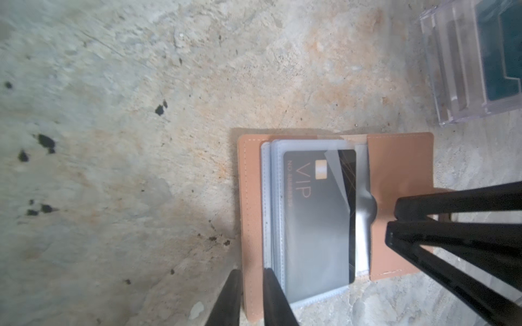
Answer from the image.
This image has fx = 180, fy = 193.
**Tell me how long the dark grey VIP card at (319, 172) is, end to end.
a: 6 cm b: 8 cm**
b

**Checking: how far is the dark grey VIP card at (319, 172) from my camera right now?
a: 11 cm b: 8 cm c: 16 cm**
a

